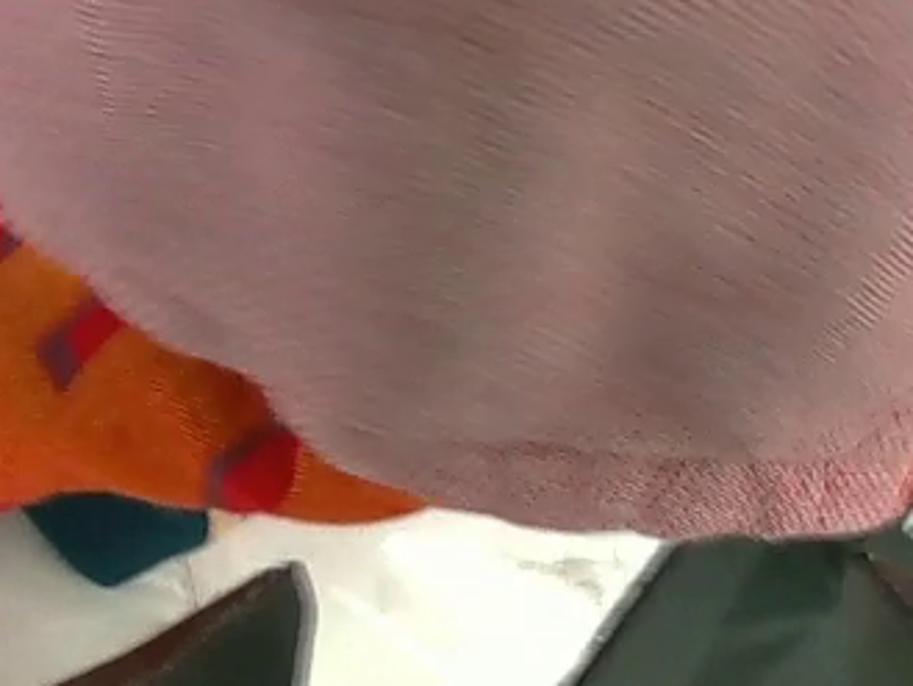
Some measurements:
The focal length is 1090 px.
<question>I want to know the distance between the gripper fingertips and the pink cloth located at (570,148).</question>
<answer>68 mm</answer>
